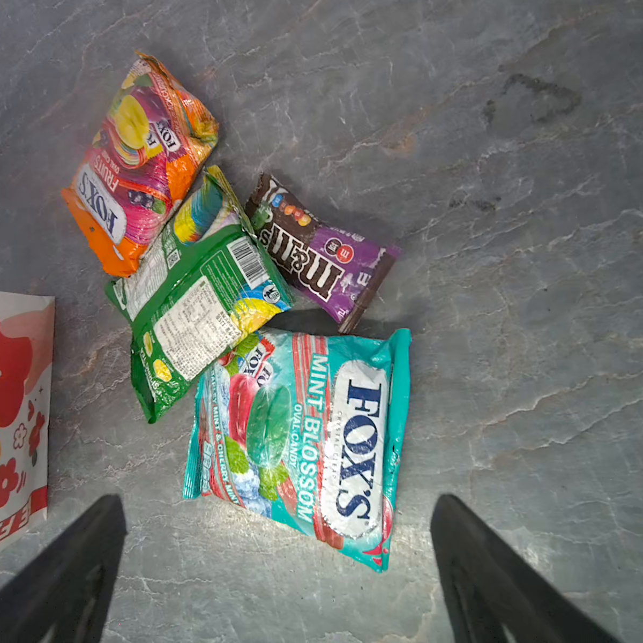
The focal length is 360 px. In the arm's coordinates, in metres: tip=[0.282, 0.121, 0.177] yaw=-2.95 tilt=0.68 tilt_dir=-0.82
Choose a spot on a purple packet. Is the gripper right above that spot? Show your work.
Purple packet: pixel (318, 250)
Where the gripper would land: (359, 420)
Offset right in the image ≈ -0.025 m
Offset up in the image ≈ 0.100 m
Image right, in the arm's axes = (cos(yaw), sin(yaw)) = (cos(-2.95), sin(-2.95)) = (-0.982, -0.190)
Image up, in the arm's axes = (-sin(yaw), cos(yaw)) = (0.190, -0.982)
Move = offset right * image right + offset up * image up = -0.025 * (-0.982, -0.190) + 0.100 * (0.190, -0.982) = (0.044, -0.093) m
New position = tip + move = (0.282, 0.121) + (0.044, -0.093) = (0.326, 0.028) m
Length of the move = sqrt(0.044^2 + (-0.093)^2) = 0.103 m
Lined up (within 0.02 m)? 0.103 >= 0.02, so no
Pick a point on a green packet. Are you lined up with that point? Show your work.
Green packet: pixel (202, 311)
Where the gripper would land: (359, 420)
Offset right in the image ≈ -0.103 m
Offset up in the image ≈ 0.063 m
Image right, in the arm's axes = (cos(yaw), sin(yaw)) = (cos(-2.95), sin(-2.95)) = (-0.982, -0.190)
Image up, in the arm's axes = (-sin(yaw), cos(yaw)) = (0.190, -0.982)
Move = offset right * image right + offset up * image up = -0.103 * (-0.982, -0.190) + 0.063 * (0.190, -0.982) = (0.113, -0.042) m
New position = tip + move = (0.282, 0.121) + (0.113, -0.042) = (0.395, 0.079) m
Length of the move = sqrt(0.113^2 + (-0.042)^2) = 0.121 m
Lined up (within 0.02 m)? 0.121 >= 0.02, so no
